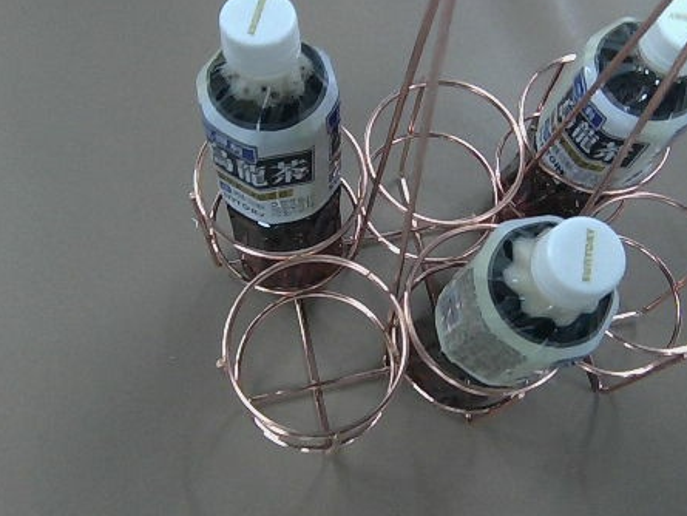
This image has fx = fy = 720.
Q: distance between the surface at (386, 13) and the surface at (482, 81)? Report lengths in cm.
9.1

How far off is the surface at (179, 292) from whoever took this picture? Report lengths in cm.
45.9

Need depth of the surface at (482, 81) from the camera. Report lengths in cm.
52.8

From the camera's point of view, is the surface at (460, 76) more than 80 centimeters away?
Nope

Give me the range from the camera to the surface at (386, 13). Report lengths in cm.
54.6

